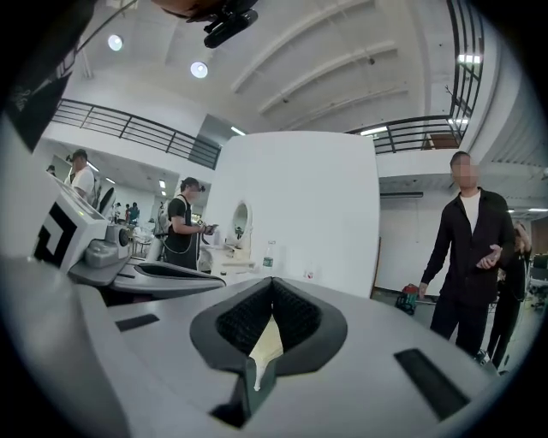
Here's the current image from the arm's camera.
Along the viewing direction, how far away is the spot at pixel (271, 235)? about 1.41 meters
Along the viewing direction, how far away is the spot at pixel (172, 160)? about 2.89 meters
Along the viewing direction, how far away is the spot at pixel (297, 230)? about 1.19 meters
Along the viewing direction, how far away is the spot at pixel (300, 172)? about 1.32 meters
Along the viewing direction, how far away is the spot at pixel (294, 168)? about 1.38 meters
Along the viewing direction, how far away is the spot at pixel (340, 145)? about 1.04 meters
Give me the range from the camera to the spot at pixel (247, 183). about 2.04 meters
